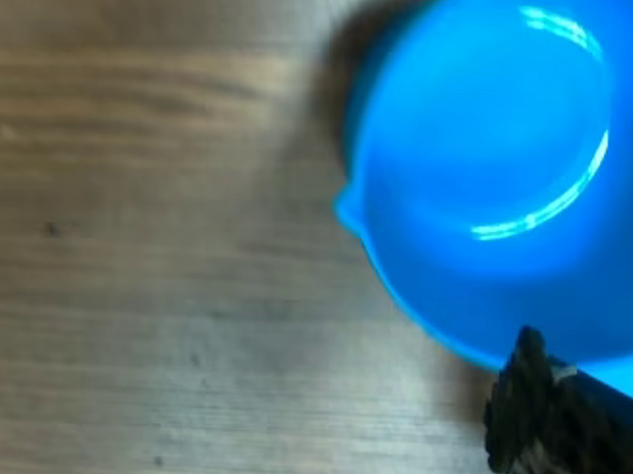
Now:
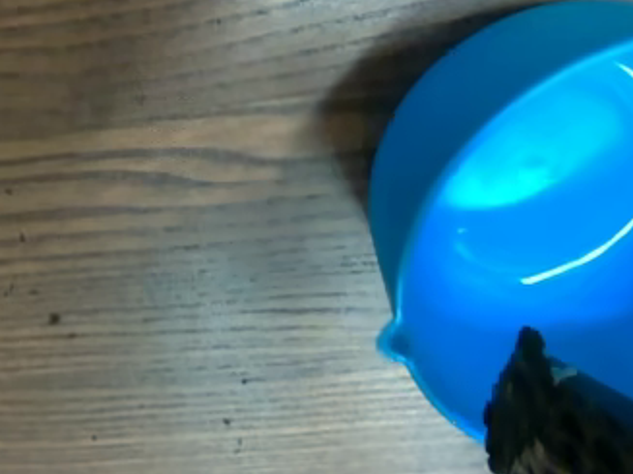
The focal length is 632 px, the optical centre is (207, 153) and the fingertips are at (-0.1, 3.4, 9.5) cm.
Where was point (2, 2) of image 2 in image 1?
out of view
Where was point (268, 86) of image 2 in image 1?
[268, 24]
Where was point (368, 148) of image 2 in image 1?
[347, 93]
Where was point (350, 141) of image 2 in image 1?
[334, 86]
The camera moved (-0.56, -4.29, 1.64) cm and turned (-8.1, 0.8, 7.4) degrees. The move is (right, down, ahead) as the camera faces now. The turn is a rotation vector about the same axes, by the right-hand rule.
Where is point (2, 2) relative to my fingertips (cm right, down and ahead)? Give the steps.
Same point in image 1: out of view, so can't triangulate
Depth ≈ 13.6 cm
Right of the camera = (x - centre x) · depth / focal length = (2 - 207) · 13.6 / 632 = -4.4 cm
Down from the camera = (y - centre y) · depth / focal length = (2 - 153) · 13.6 / 632 = -3.2 cm
Offset = (right, down, depth) - fingertips = (-4.4, -3.2, 13.6) - (-0.1, 3.4, 9.5) = (-4.3, -6.6, 4.1) cm
Between the fingers? no
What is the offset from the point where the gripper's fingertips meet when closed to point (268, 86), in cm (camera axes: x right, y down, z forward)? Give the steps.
Same point in image 1: (268, 24)
Lens distortion: small
Without the rotation = (268, 24) rotated by (8.1, -0.8, -7.4) degrees = (238, -79)
Disparity in y = -79 - 86 = -165 px
Pixels from centre = -79 - 153 = -232 px
Depth = (focal length · move down - pixels from centre · move ahead) / disparity = (632 · (-4.29) - (-232) · 1.64) / (-165) = (-2711.28 - (-380.48)) / (-165) = -2330.8 / (-165) = 14.1 cm
Right of the camera = (x - centre x) · depth / focal length = (268 - 207) · 14.1 / 632 = 1.4 cm
Down from the camera = (y - centre y) · depth / focal length = (86 - 153) · 14.1 / 632 = -1.5 cm
Offset = (right, down, depth) - fingertips = (1.4, -1.5, 14.1) - (-0.1, 3.4, 9.5) = (1.5, -4.9, 4.6) cm
Between the fingers? no
